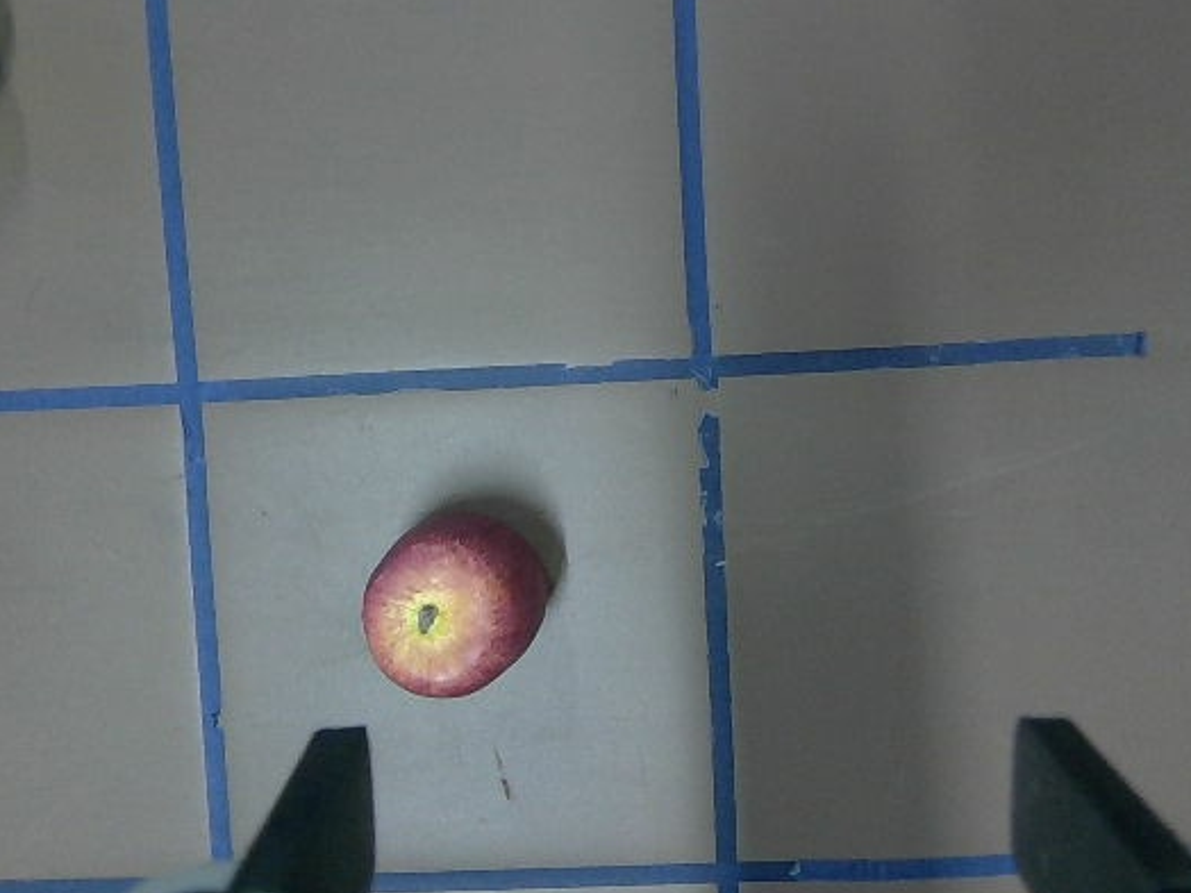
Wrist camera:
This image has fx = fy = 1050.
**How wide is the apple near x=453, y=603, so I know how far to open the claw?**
The apple near x=453, y=603: about 7.0 cm.

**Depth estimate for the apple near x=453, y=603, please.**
43.5 cm.

